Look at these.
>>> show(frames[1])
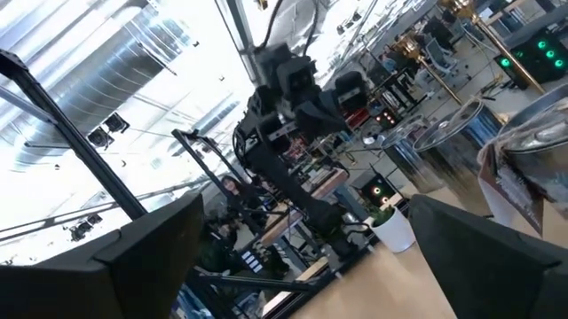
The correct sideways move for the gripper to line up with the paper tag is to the right.
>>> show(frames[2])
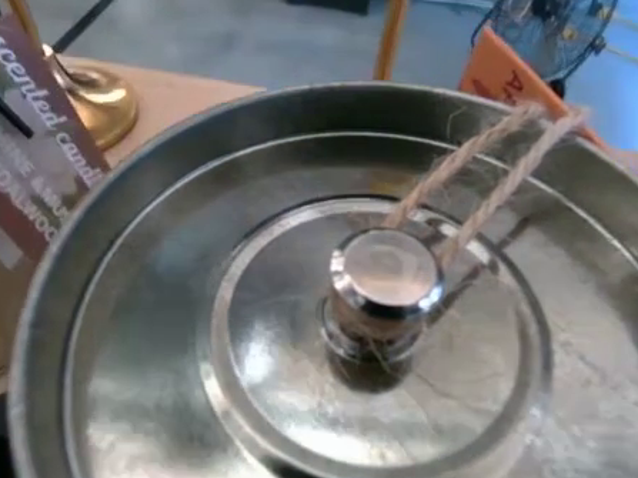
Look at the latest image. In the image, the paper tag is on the left.
